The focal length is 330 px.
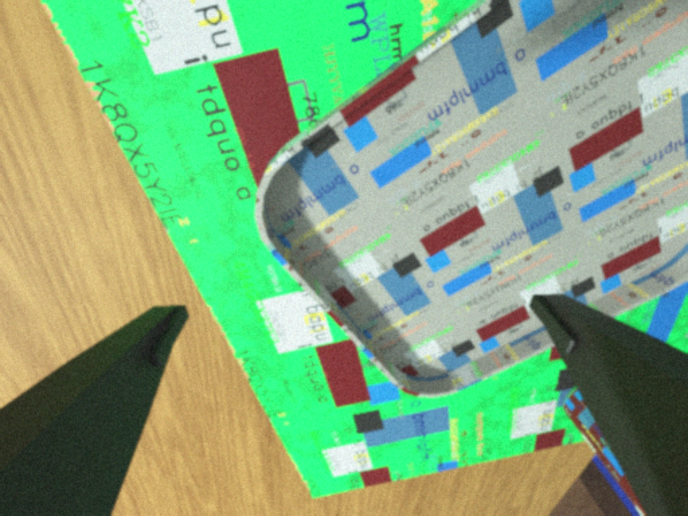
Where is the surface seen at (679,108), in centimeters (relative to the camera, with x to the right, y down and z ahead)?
(20.5, -9.2, 20.1)

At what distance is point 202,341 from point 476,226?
0.745 ft

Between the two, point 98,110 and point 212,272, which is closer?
point 98,110

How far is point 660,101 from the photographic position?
0.648 feet

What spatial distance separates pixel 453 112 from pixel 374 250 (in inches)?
3.88

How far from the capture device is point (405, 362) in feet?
0.957

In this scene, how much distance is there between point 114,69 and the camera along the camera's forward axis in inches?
6.55

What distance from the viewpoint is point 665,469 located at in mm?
61

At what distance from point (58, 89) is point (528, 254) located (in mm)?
307

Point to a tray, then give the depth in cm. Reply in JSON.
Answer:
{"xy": [492, 186], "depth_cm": 21.5}

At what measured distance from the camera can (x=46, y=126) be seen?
0.582ft

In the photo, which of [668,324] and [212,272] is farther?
[668,324]

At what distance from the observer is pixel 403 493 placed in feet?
1.385

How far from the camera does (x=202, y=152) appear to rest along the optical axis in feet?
0.625

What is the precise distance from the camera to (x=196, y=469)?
0.352 metres

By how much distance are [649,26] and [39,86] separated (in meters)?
0.323

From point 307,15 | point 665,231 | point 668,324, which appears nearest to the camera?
point 307,15

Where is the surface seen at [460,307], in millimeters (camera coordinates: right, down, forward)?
(94, 40, 265)
